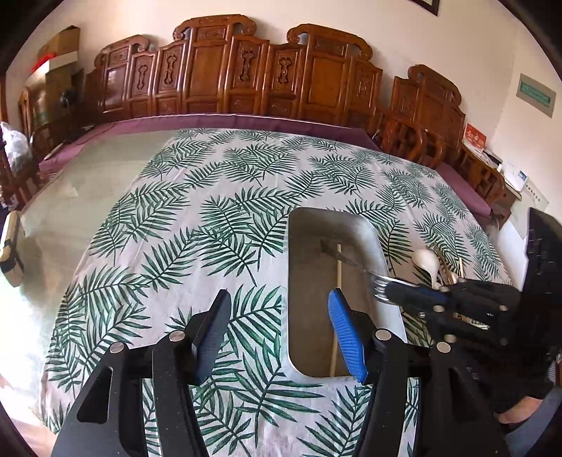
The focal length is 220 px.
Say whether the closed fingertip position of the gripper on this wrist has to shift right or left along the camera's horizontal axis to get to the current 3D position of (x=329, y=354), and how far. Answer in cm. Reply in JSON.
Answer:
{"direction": "right", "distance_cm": 5.2}

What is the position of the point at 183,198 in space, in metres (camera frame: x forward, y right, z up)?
(0.344, -0.170, 0.071)

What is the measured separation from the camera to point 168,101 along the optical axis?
3.251 feet

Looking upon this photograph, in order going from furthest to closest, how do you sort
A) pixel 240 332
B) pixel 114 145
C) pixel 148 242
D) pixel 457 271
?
1. pixel 114 145
2. pixel 457 271
3. pixel 148 242
4. pixel 240 332

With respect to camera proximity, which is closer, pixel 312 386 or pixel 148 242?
pixel 312 386

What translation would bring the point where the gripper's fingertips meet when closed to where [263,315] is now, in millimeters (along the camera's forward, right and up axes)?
(99, -19, -49)

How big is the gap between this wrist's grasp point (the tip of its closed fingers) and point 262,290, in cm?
12.5

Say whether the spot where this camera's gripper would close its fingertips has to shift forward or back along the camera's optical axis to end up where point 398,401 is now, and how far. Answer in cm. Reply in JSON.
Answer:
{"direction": "back", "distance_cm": 8.5}

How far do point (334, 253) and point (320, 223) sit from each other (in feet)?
0.152

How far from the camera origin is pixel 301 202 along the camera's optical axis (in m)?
0.376

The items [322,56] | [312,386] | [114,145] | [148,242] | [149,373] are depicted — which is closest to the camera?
[149,373]

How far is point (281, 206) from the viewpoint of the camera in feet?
1.182

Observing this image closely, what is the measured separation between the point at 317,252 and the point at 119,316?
272 millimetres

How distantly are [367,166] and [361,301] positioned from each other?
0.417 metres

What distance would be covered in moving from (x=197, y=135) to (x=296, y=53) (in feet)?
2.923

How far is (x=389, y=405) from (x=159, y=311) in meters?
0.239

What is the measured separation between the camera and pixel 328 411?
0.162 m

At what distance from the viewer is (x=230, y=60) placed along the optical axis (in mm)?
893

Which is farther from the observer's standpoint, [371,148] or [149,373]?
[371,148]

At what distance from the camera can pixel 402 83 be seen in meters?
0.941

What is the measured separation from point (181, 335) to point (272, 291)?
0.180 m

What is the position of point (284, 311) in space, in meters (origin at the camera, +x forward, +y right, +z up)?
(0.184, 0.003, -0.064)

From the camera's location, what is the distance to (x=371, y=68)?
906mm

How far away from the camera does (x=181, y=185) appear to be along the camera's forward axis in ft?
1.206

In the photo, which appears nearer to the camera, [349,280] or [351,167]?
[349,280]

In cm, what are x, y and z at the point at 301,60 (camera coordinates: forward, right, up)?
(91.0, 12.0, 101.1)

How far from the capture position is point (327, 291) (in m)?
0.258
